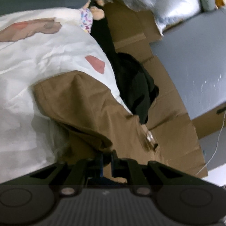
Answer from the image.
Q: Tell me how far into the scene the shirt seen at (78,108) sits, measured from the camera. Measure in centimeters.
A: 21.6 cm.
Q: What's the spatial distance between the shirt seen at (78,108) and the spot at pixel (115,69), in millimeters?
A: 298 mm.
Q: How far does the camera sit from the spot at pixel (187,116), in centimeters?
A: 52.9 cm.
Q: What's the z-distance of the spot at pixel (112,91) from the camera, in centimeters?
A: 40.2 cm.
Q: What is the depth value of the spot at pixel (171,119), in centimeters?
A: 57.3 cm.
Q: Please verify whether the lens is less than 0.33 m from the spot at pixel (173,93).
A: No.
